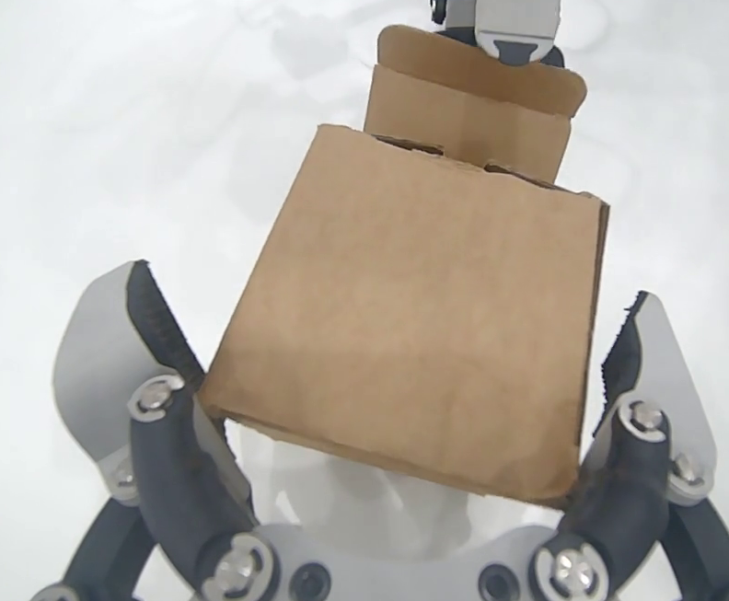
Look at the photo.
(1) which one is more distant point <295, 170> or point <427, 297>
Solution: point <295, 170>
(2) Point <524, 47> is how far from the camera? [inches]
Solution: 4.6 inches
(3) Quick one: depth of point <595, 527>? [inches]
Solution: 2.6 inches
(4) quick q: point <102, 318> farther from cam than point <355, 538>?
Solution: no
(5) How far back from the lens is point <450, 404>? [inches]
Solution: 3.5 inches
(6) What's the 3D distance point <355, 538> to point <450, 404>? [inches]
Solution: 3.6 inches
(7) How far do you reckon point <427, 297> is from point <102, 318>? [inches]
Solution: 2.6 inches
